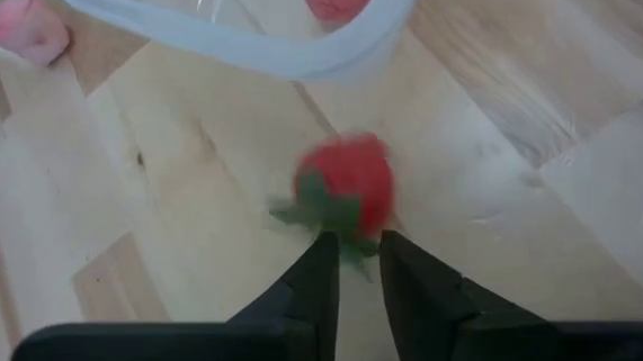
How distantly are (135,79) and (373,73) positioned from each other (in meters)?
0.112

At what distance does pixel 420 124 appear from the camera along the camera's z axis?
126 millimetres

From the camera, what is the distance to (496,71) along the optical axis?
0.121 meters

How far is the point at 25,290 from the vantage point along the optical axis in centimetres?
16.9

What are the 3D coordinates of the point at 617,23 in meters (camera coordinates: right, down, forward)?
(0.092, -0.049, 0.112)

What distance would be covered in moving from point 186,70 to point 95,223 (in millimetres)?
80

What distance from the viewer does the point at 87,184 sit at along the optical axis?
16.9 centimetres

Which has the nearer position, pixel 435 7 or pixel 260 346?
pixel 260 346

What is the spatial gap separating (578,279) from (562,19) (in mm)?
82

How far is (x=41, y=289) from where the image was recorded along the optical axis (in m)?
0.166

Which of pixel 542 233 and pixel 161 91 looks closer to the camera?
pixel 542 233

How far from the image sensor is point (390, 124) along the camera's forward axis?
12.9 centimetres

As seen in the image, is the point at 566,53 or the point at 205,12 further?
the point at 205,12

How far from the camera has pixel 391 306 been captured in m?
0.090

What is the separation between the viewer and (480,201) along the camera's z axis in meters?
0.116

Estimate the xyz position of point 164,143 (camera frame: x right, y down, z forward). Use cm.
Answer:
(-6.8, -1.6, 15.9)

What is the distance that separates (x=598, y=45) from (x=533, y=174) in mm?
46
